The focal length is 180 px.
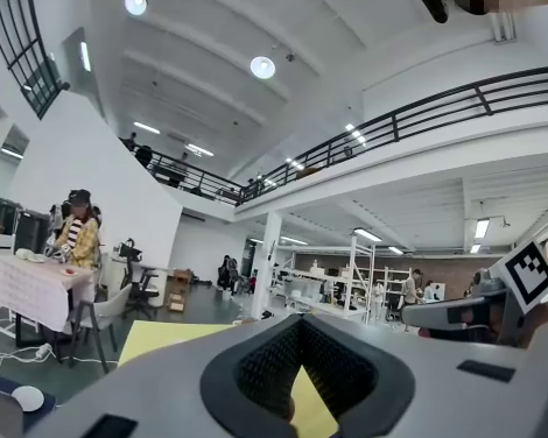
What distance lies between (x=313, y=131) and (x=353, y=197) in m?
4.21

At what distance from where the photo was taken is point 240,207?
5544 millimetres

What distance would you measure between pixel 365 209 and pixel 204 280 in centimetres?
598.0

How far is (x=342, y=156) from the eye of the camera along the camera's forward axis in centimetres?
315.9

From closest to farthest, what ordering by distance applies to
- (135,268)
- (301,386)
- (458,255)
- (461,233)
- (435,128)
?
(301,386)
(435,128)
(135,268)
(461,233)
(458,255)

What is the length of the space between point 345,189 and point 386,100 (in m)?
1.96

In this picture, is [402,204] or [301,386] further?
[402,204]

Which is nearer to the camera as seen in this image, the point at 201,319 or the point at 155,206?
the point at 201,319

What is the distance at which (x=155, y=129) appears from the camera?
22.862ft

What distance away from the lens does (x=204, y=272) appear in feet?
20.89

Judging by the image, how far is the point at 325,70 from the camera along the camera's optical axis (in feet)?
12.79

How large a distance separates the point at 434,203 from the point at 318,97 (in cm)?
380.6

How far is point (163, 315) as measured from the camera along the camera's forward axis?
2554 mm

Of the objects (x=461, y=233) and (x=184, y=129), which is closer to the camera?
(x=461, y=233)

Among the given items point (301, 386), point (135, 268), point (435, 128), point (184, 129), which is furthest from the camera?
point (184, 129)

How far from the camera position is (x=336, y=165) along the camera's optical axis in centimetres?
250.7

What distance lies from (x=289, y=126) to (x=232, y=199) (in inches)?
123.54

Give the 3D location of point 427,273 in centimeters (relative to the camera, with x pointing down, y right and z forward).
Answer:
(191.1, 536.9, 467.2)

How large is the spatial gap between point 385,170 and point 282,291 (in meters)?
2.50

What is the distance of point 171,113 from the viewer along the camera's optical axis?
247.51 inches

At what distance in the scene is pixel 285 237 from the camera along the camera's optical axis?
6.46 m

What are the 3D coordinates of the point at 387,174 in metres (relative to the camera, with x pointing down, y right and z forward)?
(-0.569, 1.375, 1.857)

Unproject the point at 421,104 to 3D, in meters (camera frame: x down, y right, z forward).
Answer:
(-1.685, 2.026, 1.732)
